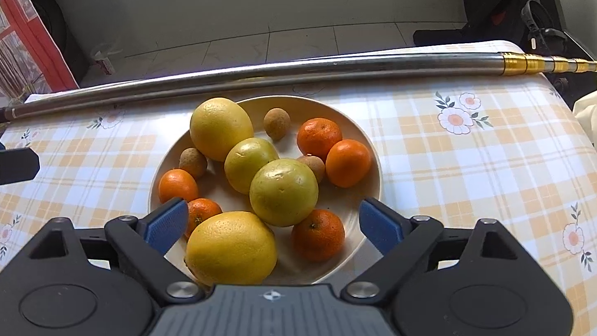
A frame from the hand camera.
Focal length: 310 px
Estimate the small brown round fruit at [277, 120]'s real width, not how big it looks in the image. Answer: about 2.7cm
For this image, determine the depth of the big round yellow citrus at [232, 249]. Answer: about 17.2cm
the shallow round cream bowl at [293, 271] vs the pale yellow checked cloth at [467, 150], which is further away Answer: the pale yellow checked cloth
